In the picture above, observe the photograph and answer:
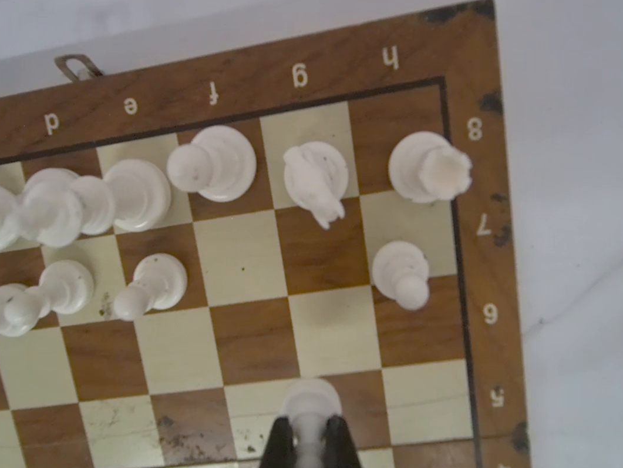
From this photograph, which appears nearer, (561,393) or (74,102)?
(74,102)

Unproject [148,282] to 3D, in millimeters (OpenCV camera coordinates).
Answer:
(-46, 13, 112)

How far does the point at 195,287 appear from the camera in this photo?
0.405ft

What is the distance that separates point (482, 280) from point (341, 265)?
41 mm

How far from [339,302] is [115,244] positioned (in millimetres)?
71

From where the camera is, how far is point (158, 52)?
0.410 ft

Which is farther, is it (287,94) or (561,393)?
(561,393)

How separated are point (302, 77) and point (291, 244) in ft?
0.148

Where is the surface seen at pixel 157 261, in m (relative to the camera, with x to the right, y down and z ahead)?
(-0.046, 0.007, 0.117)

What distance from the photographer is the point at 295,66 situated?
0.109 metres

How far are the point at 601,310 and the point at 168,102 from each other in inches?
5.93

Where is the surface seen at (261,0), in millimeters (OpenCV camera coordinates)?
(-16, -68, 120)

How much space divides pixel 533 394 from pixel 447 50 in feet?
0.365

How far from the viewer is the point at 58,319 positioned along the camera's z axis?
12.9cm

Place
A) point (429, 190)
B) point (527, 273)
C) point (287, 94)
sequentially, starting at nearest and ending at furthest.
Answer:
1. point (429, 190)
2. point (287, 94)
3. point (527, 273)

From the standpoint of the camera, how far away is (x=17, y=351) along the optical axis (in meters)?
0.132

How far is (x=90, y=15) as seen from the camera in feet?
0.407

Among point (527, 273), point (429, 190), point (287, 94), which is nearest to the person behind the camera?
point (429, 190)

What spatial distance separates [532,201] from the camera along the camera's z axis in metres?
0.127

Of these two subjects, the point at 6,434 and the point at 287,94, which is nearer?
the point at 287,94

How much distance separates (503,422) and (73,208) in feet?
0.431

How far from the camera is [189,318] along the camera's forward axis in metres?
0.126

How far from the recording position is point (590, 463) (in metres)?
0.143
